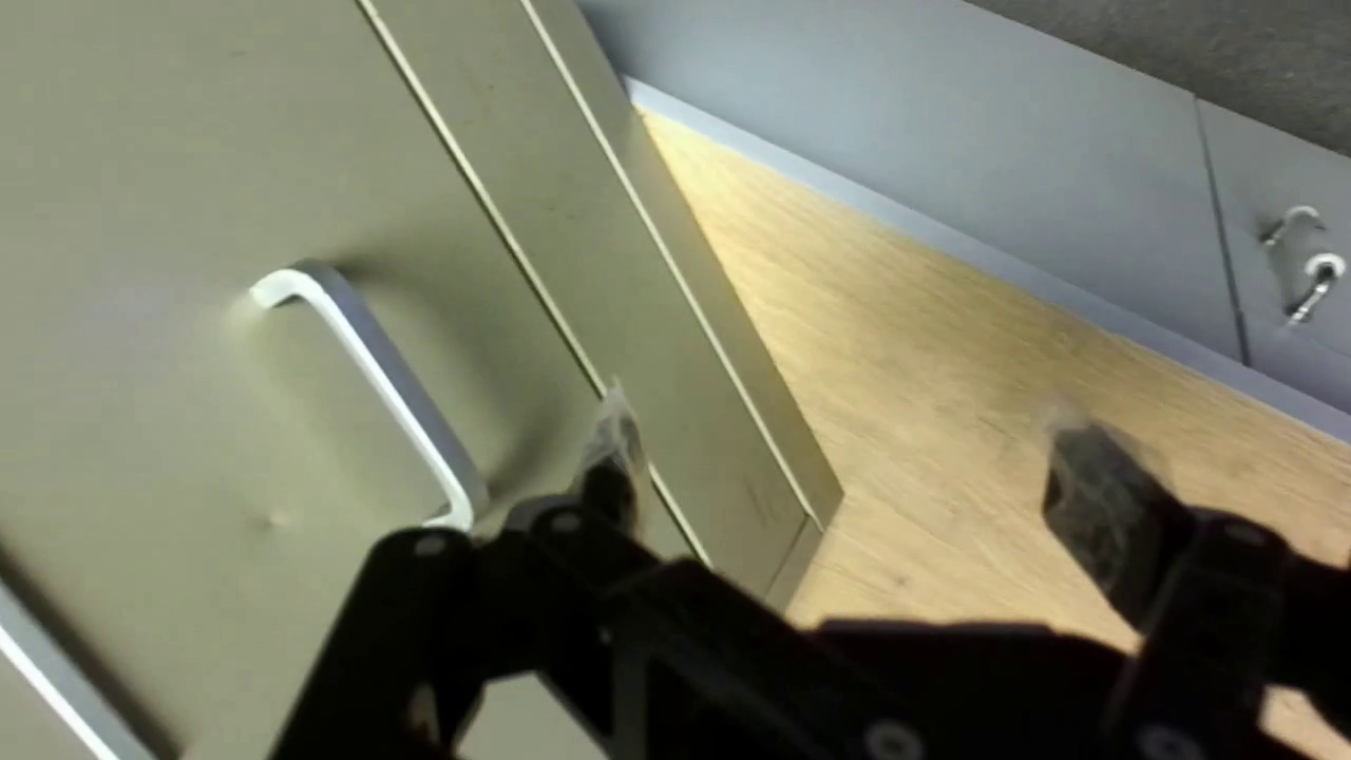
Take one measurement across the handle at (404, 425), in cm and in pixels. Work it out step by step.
Actual size ≈ 9.1 cm
Endpoints: (284, 268), (475, 517)
Size in pixels = √((475 - 284)² + (517 - 268)²) = 314 px
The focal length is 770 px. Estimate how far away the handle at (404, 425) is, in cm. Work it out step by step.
Depth = focal length × actual size / size in pixels = 770 × 9.1 / 314 = 22.3 cm
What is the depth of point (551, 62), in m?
0.356
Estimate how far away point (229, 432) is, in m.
0.217
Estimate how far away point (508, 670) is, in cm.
11.7
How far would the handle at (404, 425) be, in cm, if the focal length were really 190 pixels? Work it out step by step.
Depth = focal length × actual size / size in pixels = 190 × 9.1 / 314 = 5.5 cm
